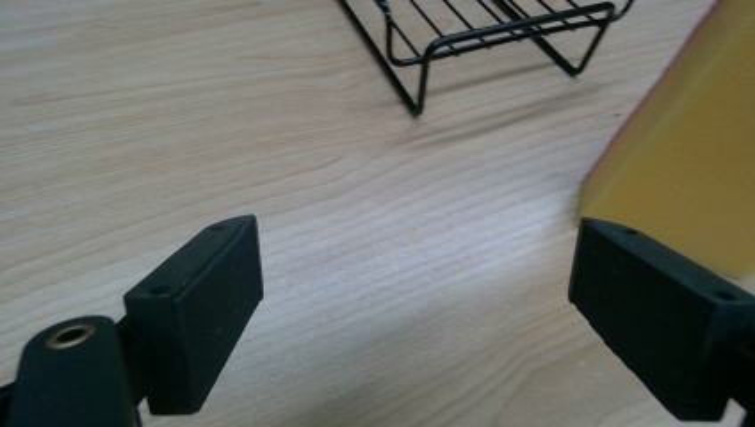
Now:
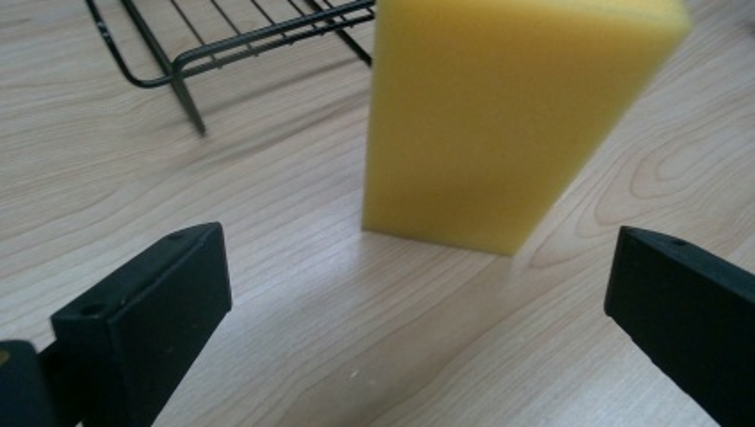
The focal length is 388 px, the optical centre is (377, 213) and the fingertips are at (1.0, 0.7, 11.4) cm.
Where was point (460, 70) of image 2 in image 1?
out of view
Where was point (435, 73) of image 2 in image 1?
out of view
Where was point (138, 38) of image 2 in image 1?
[349, 25]
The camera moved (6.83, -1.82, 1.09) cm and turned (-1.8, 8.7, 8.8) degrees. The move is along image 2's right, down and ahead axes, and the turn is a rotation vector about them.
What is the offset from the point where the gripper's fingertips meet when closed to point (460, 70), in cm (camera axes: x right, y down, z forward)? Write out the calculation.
In image 1: out of view, so can't triangulate
Estimated depth ≈ 9.8 cm
Right of the camera = (x - centre x) × depth / focal length = (460 - 377) × 9.8 / 388 = 2.1 cm
Down from the camera = (y - centre y) × depth / focal length = (70 - 213) × 9.8 / 388 = -3.6 cm
From the fingertips = (right, down, depth) - fingertips = (2.1, -3.6, 9.8) - (1.0, 0.7, 11.4) = (1.1, -4.3, -1.6) cm
Is that point where the fingertips would close? no
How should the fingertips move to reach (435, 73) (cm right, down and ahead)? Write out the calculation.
In image 1: out of view, so can't triangulate
Estimated depth ≈ 10.0 cm
Right of the camera = (x - centre x) × depth / focal length = (435 - 377) × 10.0 / 388 = 1.5 cm
Down from the camera = (y - centre y) × depth / focal length = (73 - 213) × 10.0 / 388 = -3.6 cm
From the fingertips = (right, down, depth) - fingertips = (1.5, -3.6, 10.0) - (1.0, 0.7, 11.4) = (0.5, -4.3, -1.4) cm
Is that point where the fingertips would close? no
